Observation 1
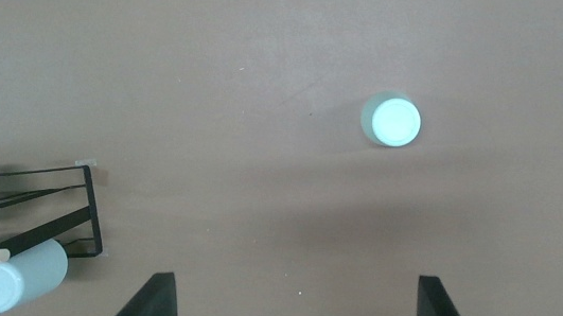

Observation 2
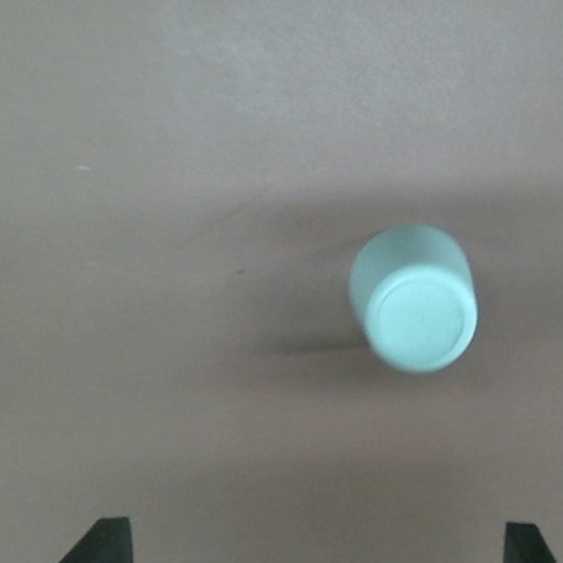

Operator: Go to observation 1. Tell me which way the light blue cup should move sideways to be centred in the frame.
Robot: Right.
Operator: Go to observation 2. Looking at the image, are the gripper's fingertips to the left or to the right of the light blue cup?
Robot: Left.
